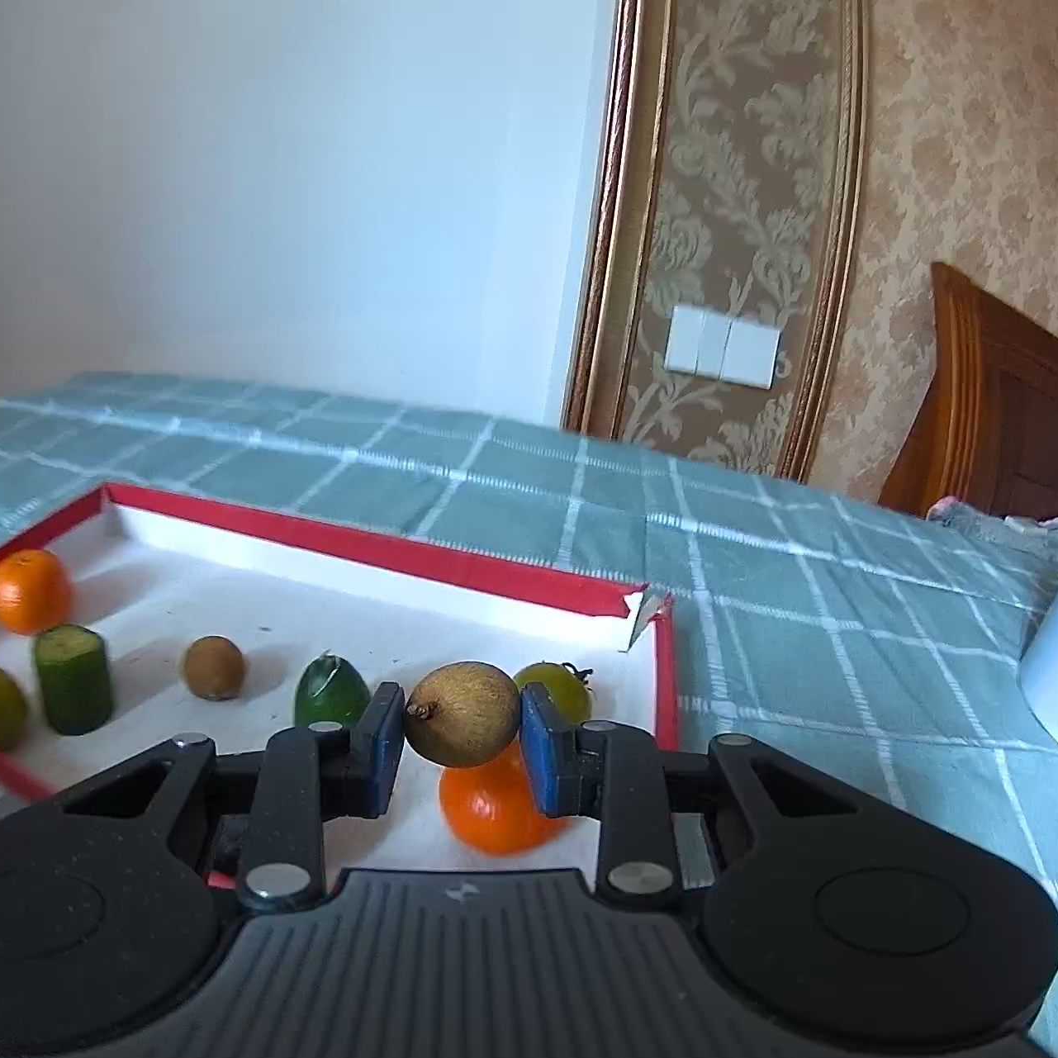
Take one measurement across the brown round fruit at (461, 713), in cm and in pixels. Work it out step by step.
Actual span ≈ 2.3 cm
Endpoints: (461, 662), (461, 767)
Span in the image = 767 - 662 = 105 px
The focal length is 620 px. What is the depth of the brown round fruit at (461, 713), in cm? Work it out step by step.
Distance from the camera = focal length · actual span / span in the image = 620 · 2.3 / 105 = 13.6 cm
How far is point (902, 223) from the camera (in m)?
0.720
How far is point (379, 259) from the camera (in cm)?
78.8
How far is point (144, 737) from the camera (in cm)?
20.9
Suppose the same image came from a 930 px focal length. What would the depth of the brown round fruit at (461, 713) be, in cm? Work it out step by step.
Distance from the camera = focal length · actual span / span in the image = 930 · 2.3 / 105 = 20.4 cm
